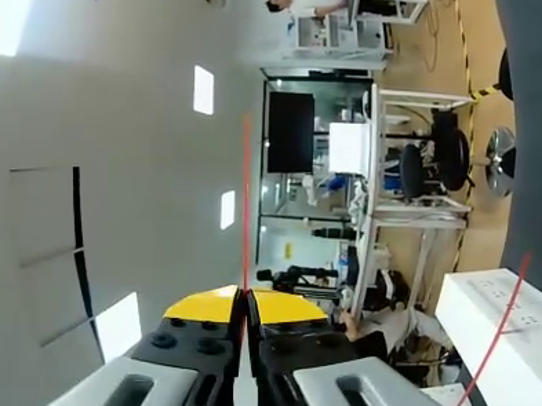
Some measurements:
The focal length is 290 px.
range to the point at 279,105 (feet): 6.8
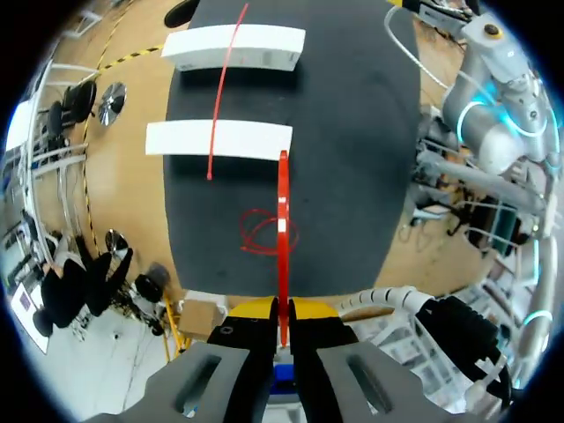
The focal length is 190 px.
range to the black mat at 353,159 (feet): 1.4
